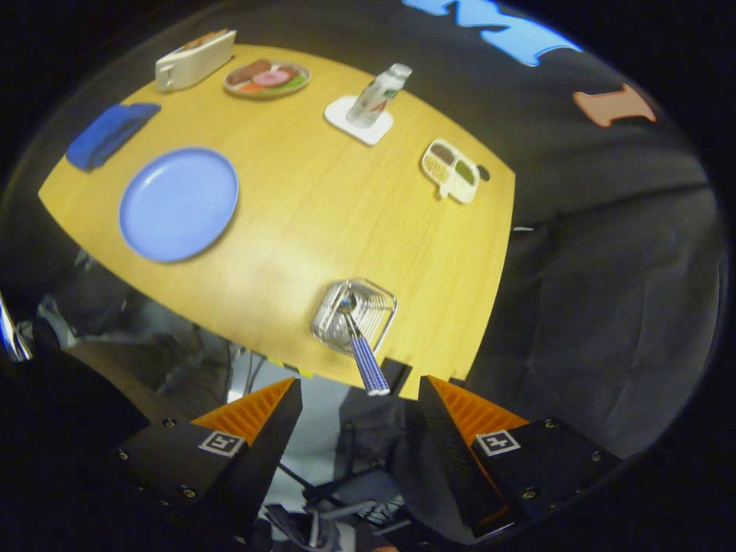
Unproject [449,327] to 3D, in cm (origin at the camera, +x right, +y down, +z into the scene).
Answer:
(16.6, 11.9, 48.1)

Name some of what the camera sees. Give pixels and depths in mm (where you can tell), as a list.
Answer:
- plate (179, 203): 294 mm
- wire cutlery holder (355, 315)

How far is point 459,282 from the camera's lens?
501 millimetres

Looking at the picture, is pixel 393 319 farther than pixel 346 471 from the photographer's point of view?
No

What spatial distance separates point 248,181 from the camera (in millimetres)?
352

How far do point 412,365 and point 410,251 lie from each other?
0.244 meters

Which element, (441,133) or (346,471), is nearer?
(441,133)

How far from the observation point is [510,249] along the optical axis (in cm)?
74.4

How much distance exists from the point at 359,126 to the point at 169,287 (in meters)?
0.483

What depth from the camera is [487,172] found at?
0.570 m

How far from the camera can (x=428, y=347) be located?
45.6 cm

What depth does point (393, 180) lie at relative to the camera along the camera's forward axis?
0.460 m

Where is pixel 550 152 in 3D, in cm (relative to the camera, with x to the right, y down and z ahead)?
(52.0, -41.2, 48.3)

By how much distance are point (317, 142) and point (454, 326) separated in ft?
1.628

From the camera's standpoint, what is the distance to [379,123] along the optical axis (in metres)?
0.453

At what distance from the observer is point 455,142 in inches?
21.68

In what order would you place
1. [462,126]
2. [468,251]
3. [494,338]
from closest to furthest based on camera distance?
[468,251], [462,126], [494,338]

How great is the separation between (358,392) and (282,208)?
4.206 ft
